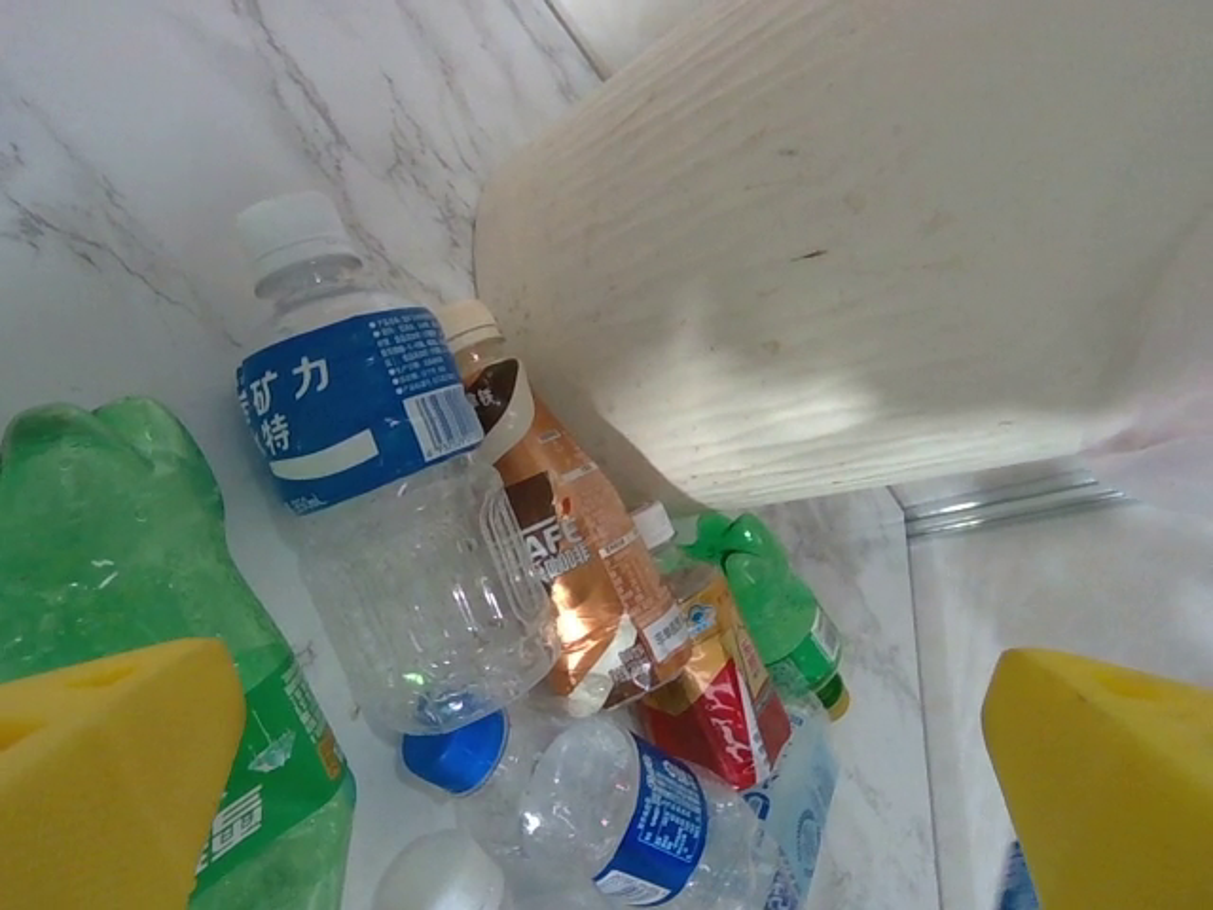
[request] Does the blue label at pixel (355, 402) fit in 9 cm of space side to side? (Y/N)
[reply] Y
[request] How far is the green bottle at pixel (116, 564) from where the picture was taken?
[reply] The distance between the lens and the green bottle at pixel (116, 564) is 14.5 cm.
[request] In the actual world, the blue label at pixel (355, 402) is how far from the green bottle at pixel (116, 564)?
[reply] The 3D distance between the blue label at pixel (355, 402) and the green bottle at pixel (116, 564) comes to 7.1 cm.
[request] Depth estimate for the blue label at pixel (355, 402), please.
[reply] The camera is separated from the blue label at pixel (355, 402) by 20.0 cm.
